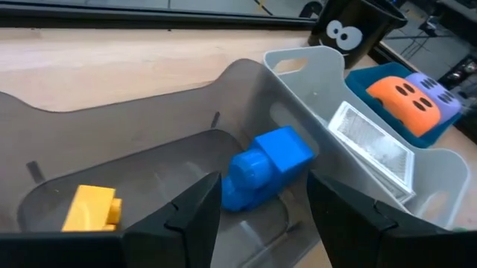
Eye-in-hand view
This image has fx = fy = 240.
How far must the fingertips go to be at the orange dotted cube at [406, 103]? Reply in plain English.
Measured from the fingertips, the orange dotted cube at [406, 103] is 25.2 cm away.

